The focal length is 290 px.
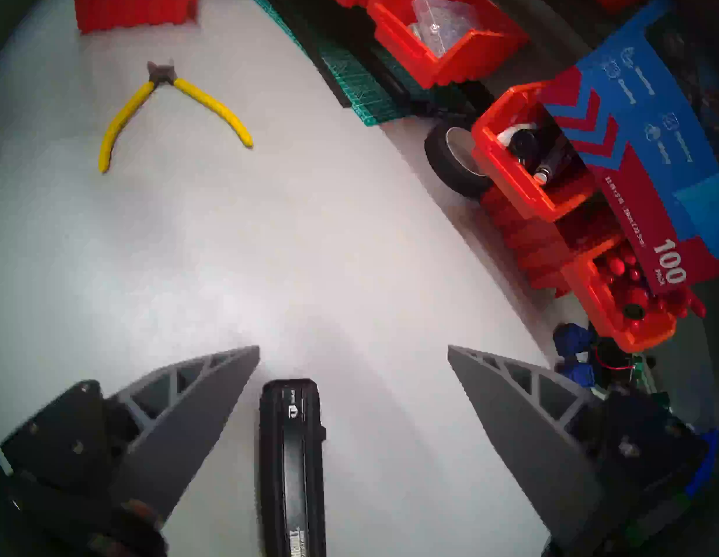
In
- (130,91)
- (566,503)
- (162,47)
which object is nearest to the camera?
(566,503)

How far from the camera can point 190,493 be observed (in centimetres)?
15.6

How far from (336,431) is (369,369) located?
0.177 feet

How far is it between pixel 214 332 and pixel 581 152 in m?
0.291

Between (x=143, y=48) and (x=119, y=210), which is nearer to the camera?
(x=119, y=210)

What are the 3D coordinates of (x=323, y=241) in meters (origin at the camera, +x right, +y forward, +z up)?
(-0.032, 0.254, 0.033)

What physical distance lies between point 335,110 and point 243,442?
13.46 inches

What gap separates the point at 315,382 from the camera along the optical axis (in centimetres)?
19.6

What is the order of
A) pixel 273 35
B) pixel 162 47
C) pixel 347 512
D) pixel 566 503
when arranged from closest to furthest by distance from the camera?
pixel 566 503 < pixel 347 512 < pixel 162 47 < pixel 273 35

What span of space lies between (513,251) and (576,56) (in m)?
0.250

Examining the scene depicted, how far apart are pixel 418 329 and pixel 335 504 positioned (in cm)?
15.6

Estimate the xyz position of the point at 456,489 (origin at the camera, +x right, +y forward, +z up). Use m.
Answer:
(0.085, 0.227, -0.186)

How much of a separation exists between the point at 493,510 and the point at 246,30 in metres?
0.611

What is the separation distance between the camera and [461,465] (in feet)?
0.776

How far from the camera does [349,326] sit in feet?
0.780

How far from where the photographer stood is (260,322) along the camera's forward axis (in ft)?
0.690

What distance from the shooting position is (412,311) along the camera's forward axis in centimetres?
26.8

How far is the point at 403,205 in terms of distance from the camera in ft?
1.012

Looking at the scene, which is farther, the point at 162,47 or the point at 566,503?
the point at 162,47

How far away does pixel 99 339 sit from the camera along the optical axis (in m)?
0.162

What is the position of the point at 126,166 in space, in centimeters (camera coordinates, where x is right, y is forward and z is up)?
(-19.3, 20.3, 9.2)

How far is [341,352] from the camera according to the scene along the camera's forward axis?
0.228m

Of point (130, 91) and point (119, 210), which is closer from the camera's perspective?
point (119, 210)
